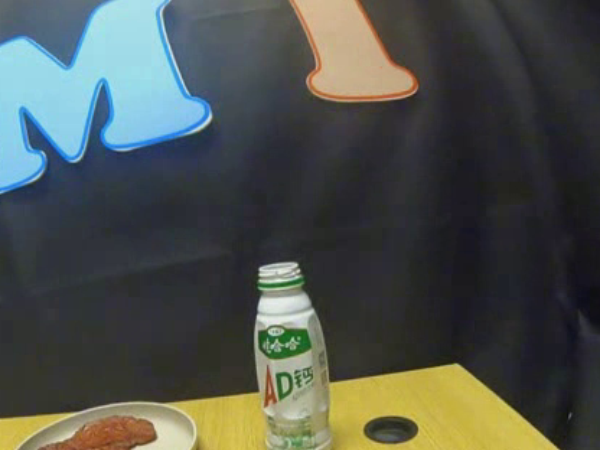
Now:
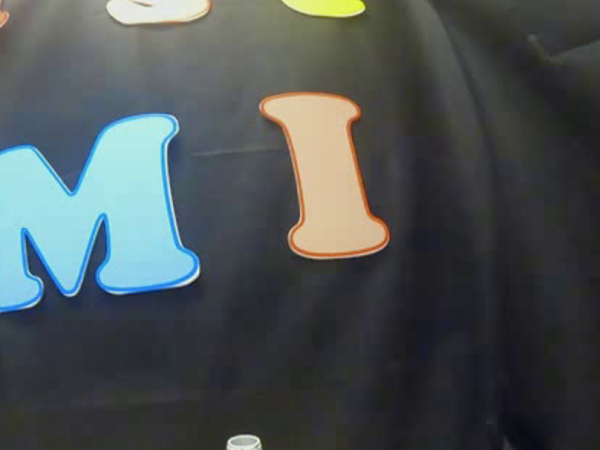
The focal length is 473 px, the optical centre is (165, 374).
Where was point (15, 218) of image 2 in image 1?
[12, 100]
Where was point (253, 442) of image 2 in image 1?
[290, 267]
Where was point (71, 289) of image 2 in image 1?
[75, 154]
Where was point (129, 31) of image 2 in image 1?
out of view
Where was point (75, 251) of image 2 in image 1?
[77, 118]
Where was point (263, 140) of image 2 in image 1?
[263, 2]
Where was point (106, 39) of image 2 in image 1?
out of view
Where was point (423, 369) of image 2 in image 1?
[479, 228]
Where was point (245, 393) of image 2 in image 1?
[280, 246]
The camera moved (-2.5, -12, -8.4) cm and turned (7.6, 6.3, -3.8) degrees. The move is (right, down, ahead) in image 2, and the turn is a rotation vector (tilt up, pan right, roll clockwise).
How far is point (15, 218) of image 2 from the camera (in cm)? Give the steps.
In image 1: (12, 100)
Lens distortion: too large to triangulate
Estimated depth ≈ 66.3 cm
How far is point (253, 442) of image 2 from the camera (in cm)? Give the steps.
In image 1: (290, 267)
Lens distortion: too large to triangulate
Estimated depth ≈ 46.9 cm
